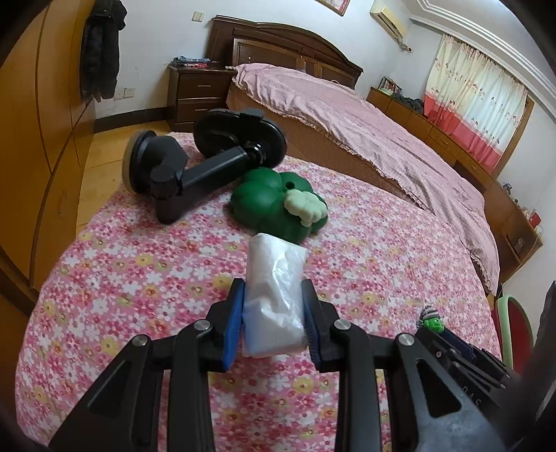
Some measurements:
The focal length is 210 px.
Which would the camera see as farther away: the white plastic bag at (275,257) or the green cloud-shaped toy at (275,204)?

the green cloud-shaped toy

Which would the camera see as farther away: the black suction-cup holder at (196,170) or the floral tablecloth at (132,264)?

the black suction-cup holder

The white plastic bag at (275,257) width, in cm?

2.8 centimeters

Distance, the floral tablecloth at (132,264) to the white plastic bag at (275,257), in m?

0.104 meters

